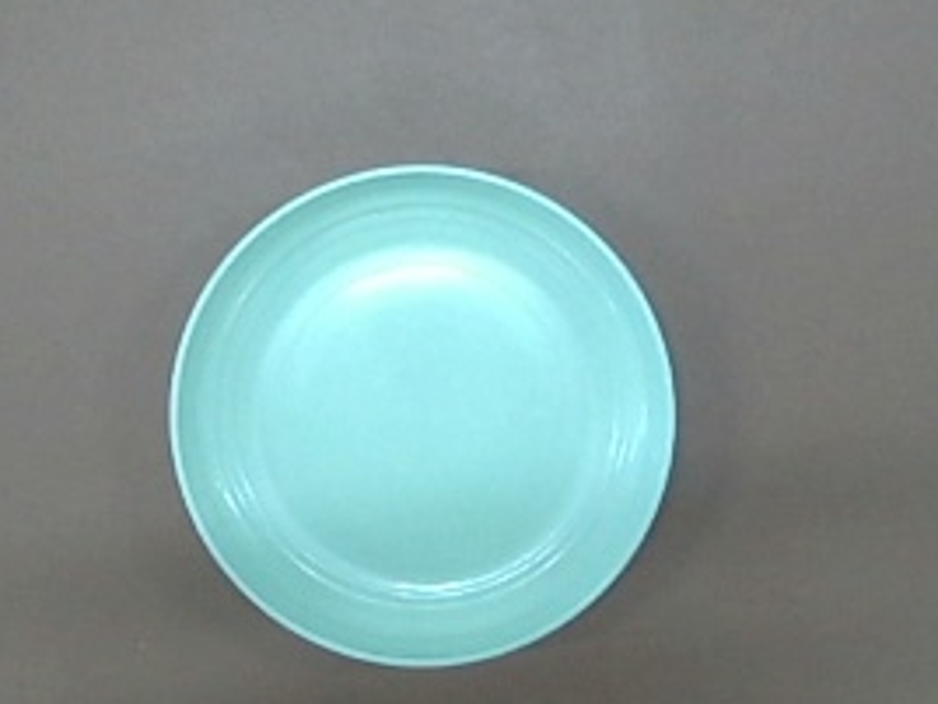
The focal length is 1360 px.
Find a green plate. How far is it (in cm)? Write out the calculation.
Position in the image: (425, 411)
Endpoints: (173, 415), (673, 415)
Size in pixels = 673 − 173 = 500 px
Physical size ≈ 19.6 cm
Depth = focal length × physical size ÷ size in pixels = 1360 × 19.6 ÷ 500 = 53.3 cm
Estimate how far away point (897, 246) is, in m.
0.54
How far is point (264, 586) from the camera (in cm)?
53.8
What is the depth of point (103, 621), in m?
0.57
